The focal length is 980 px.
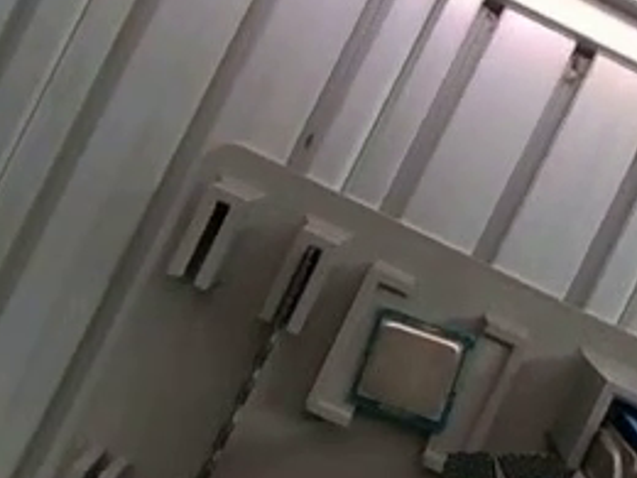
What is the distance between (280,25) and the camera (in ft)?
1.227

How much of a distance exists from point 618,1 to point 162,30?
17.8 cm

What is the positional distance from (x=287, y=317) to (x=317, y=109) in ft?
0.269

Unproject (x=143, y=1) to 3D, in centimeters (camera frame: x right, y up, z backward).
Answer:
(-6.7, 9.2, -37.8)

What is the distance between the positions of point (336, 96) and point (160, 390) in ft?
0.426

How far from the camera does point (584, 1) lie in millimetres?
372

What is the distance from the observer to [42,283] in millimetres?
390

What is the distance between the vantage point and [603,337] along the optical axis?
0.367 metres

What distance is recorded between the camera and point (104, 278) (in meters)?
0.388

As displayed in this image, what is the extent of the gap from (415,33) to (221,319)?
13.2cm

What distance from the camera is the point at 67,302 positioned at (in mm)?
390

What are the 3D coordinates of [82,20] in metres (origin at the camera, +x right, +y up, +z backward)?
(-0.090, 0.084, -0.379)

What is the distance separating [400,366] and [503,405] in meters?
0.044

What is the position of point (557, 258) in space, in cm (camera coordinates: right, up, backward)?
(9.3, -0.8, -37.4)

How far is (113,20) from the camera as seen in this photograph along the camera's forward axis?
37.8 cm

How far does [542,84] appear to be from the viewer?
0.368 m

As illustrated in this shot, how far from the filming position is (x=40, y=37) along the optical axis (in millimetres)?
381
